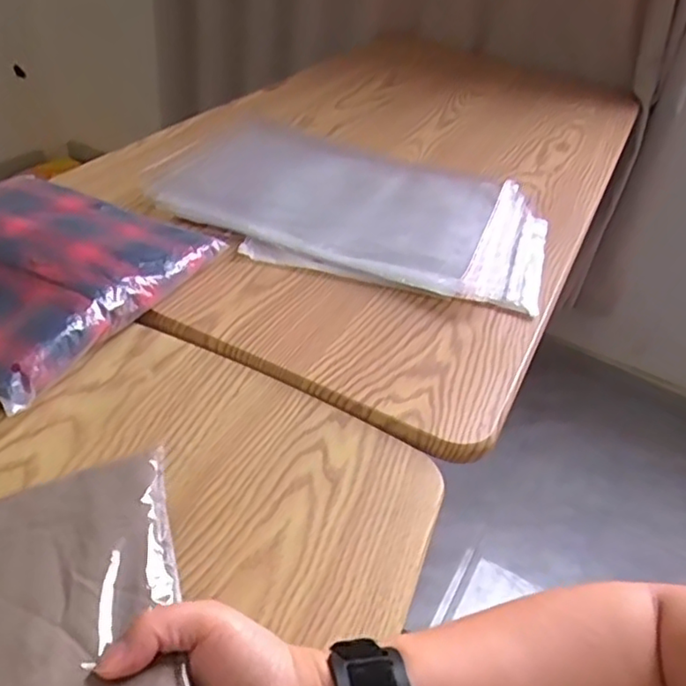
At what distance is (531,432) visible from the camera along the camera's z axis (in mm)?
1508

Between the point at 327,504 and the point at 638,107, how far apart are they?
133.1cm

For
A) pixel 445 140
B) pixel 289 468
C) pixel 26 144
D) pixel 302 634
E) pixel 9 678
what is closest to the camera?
pixel 9 678

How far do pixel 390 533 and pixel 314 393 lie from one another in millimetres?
147

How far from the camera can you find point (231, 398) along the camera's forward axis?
0.541m

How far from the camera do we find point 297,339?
596mm

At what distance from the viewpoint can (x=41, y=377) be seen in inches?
19.04

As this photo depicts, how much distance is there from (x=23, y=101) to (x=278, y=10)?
1.146m

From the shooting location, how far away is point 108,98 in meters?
2.184

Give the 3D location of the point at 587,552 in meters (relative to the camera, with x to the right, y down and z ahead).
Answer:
(0.518, 0.444, 1.354)

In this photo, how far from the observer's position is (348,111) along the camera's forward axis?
1.087 metres

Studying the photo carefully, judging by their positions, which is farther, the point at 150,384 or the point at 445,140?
the point at 445,140

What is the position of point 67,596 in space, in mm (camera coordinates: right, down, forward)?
(-131, 121, 305)

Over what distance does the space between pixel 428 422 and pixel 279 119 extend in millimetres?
598

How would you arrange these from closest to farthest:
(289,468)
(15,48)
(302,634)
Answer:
1. (302,634)
2. (289,468)
3. (15,48)

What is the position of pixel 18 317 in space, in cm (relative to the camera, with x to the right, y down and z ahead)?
(-26.2, -2.0, 51.6)

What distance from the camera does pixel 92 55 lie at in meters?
2.071

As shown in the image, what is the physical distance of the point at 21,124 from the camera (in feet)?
7.534

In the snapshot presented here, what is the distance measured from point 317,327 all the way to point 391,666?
356 millimetres

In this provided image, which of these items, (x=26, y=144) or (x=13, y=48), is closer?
(x=13, y=48)

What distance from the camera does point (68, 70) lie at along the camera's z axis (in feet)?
6.997

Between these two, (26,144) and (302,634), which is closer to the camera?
(302,634)

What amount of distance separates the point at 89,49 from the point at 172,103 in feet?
1.307
